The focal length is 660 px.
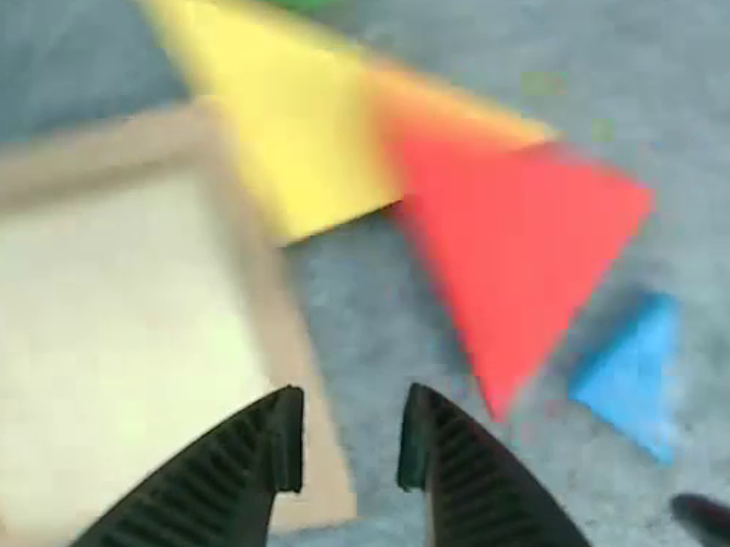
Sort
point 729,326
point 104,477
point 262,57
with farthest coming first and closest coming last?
point 104,477 → point 729,326 → point 262,57

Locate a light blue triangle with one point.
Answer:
(626,372)

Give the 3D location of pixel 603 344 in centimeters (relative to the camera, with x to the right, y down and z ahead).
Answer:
(6.1, 1.8, 16.9)

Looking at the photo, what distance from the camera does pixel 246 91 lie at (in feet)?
0.490

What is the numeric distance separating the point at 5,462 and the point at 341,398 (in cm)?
10.1

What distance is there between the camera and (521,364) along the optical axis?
0.163 m

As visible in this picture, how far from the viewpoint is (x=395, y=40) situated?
0.495ft

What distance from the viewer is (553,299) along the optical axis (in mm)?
157

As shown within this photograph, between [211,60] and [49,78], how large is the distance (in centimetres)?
4.3

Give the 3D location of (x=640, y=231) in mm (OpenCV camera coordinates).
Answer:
(66, -10, 161)

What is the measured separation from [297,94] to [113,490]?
0.420 feet

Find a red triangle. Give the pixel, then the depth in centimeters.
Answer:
[517,244], 15.3 centimeters

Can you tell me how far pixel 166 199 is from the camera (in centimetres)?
16.4

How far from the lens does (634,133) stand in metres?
0.154

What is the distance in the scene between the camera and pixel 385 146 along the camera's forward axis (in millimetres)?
151

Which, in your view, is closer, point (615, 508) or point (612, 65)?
point (612, 65)

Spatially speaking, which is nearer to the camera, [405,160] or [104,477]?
[405,160]

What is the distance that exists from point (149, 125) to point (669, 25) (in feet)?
0.386

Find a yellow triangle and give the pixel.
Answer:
[268,107]

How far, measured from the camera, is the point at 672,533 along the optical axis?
0.187m
